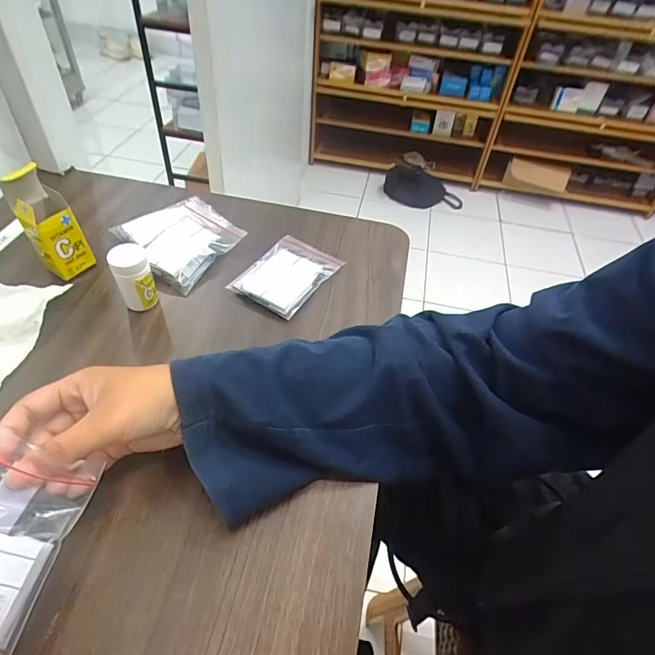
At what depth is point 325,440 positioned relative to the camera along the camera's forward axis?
283 mm

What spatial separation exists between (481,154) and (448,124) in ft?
0.698

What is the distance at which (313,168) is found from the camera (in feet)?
7.281

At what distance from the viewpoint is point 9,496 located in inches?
8.77

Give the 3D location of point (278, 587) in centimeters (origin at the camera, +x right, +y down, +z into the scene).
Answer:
(-2.8, 14.9, 25.1)

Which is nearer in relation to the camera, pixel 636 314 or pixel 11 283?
pixel 636 314

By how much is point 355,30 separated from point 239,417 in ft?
7.426

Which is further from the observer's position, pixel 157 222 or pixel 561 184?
pixel 561 184

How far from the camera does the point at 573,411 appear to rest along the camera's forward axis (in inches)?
10.71

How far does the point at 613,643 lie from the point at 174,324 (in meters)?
0.347

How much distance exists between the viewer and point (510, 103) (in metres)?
1.777

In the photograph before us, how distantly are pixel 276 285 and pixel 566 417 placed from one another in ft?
0.819

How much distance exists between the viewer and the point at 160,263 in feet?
1.321

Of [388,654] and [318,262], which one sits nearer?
[318,262]

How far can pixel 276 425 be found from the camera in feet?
0.887

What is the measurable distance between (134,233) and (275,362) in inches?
9.75

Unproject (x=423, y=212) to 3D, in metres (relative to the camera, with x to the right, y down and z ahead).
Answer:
(0.448, -0.538, 2.045)

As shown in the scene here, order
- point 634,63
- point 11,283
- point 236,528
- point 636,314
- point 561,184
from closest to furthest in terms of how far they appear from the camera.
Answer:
point 636,314, point 236,528, point 11,283, point 634,63, point 561,184

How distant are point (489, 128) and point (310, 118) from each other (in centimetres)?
77.7

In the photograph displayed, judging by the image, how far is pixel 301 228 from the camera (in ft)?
1.528

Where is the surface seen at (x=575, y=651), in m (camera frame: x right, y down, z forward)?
(0.126, 0.164, 0.221)

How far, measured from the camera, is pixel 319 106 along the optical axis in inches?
78.58

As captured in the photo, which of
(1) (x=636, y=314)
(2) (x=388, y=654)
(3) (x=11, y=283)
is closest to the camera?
(1) (x=636, y=314)
